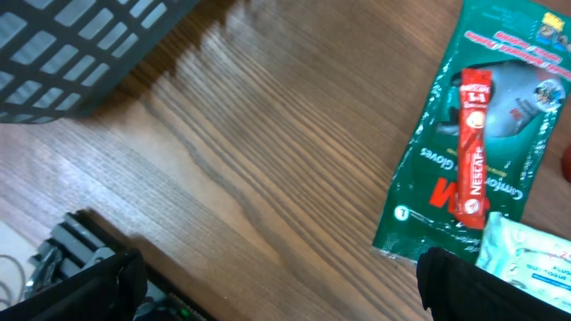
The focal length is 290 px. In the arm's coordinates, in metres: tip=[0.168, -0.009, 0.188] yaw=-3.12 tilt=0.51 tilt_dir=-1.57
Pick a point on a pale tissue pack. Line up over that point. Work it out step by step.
Pale tissue pack: at (524, 254)
Spot straight below the gripper: (282, 204)
Gap right in the image ≈ 0.223 m
Gap up in the image ≈ -0.041 m
Image right, in the arm's axes = (cos(yaw), sin(yaw)) = (cos(-3.12), sin(-3.12)) = (-1.000, -0.022)
Image up, in the arm's axes = (-sin(yaw), cos(yaw)) = (0.022, -1.000)
Move = gap right × image right + gap up × image up = 0.223 × (-1.000, -0.022) + (-0.041) × (0.022, -1.000) = (-0.224, 0.036) m
Target = tip + move = (0.168, -0.009) + (-0.224, 0.036) = (-0.056, 0.027) m
Length of the move = √((-0.224)² + 0.036²) = 0.227 m
Already lined up (within 0.02 m)? 0.227 ≥ 0.02, so no
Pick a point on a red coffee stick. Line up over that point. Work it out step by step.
Red coffee stick: at (476, 78)
Spot straight below the gripper: (282, 204)
Gap right in the image ≈ 0.189 m
Gap up in the image ≈ 0.127 m
Image right, in the arm's axes = (cos(yaw), sin(yaw)) = (cos(-3.12), sin(-3.12)) = (-1.000, -0.022)
Image up, in the arm's axes = (-sin(yaw), cos(yaw)) = (0.022, -1.000)
Move = gap right × image right + gap up × image up = 0.189 × (-1.000, -0.022) + 0.127 × (0.022, -1.000) = (-0.186, -0.131) m
Target = tip + move = (0.168, -0.009) + (-0.186, -0.131) = (-0.018, -0.140) m
Length of the move = √((-0.186)² + (-0.131)²) = 0.228 m
Already lined up (within 0.02 m)? 0.228 ≥ 0.02, so no
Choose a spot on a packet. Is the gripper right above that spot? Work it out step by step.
Packet: at (510, 35)
Spot straight below the gripper: (282, 204)
Gap right in the image ≈ 0.226 m
Gap up in the image ≈ 0.172 m
Image right, in the arm's axes = (cos(yaw), sin(yaw)) = (cos(-3.12), sin(-3.12)) = (-1.000, -0.022)
Image up, in the arm's axes = (-sin(yaw), cos(yaw)) = (0.022, -1.000)
Move = gap right × image right + gap up × image up = 0.226 × (-1.000, -0.022) + 0.172 × (0.022, -1.000) = (-0.222, -0.177) m
Target = tip + move = (0.168, -0.009) + (-0.222, -0.177) = (-0.054, -0.186) m
Length of the move = √((-0.222)² + (-0.177)²) = 0.284 m
Lined up (within 0.02 m)? 0.284 ≥ 0.02, so no
